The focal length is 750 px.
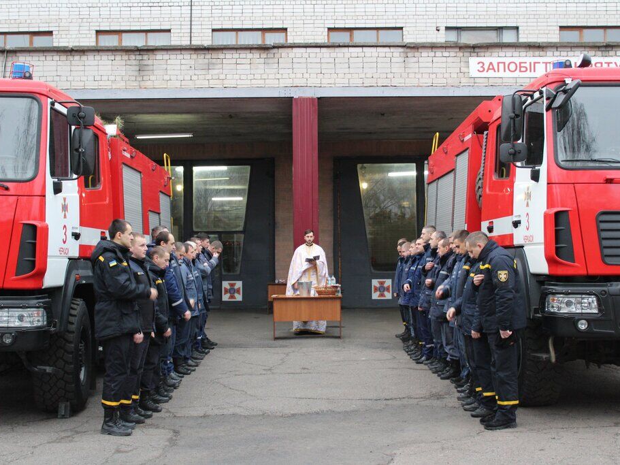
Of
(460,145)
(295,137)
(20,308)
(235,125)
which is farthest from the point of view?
(235,125)

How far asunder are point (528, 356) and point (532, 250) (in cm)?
97

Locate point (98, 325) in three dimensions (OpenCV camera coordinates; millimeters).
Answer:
(-1800, 793, 6350)

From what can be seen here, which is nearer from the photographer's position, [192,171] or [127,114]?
[127,114]

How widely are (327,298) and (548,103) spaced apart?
20.4 ft

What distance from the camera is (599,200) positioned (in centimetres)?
653

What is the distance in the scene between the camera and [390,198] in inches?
744

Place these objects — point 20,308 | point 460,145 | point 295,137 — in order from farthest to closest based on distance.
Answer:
point 295,137 → point 460,145 → point 20,308

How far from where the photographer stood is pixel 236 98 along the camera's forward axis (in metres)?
14.3

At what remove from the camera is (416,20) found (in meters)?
17.6

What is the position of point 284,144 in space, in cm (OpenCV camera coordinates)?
(-65, -222, 1896)

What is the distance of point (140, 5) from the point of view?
17711 mm

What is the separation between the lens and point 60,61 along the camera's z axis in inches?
563

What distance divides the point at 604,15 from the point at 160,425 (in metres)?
15.3

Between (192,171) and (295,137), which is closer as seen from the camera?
(295,137)

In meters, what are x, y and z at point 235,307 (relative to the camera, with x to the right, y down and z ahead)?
(-1.88, 1.88, 18.79)

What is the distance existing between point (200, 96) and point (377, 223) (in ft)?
21.3

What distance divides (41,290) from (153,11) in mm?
12475

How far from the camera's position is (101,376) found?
31.8ft

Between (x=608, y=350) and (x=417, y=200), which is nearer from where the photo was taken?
(x=608, y=350)

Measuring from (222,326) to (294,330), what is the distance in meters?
2.46

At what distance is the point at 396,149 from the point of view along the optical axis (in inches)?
744

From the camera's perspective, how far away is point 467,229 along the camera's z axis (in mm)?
8980
